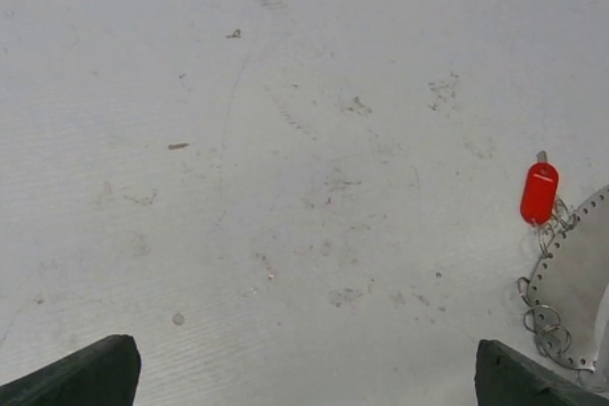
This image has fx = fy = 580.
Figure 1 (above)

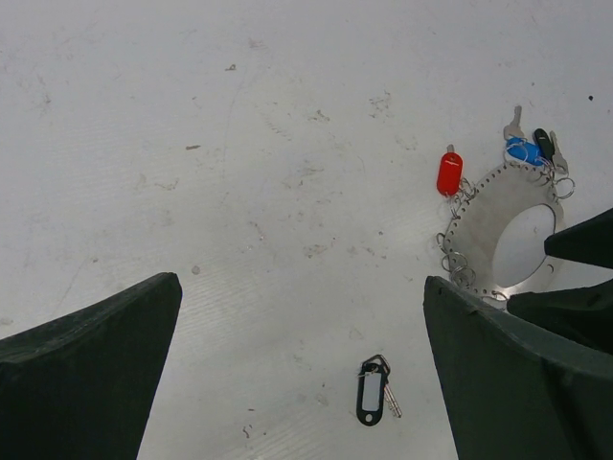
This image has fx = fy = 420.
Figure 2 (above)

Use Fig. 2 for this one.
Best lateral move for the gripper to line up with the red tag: right.
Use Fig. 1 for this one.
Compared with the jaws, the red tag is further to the right in the image.
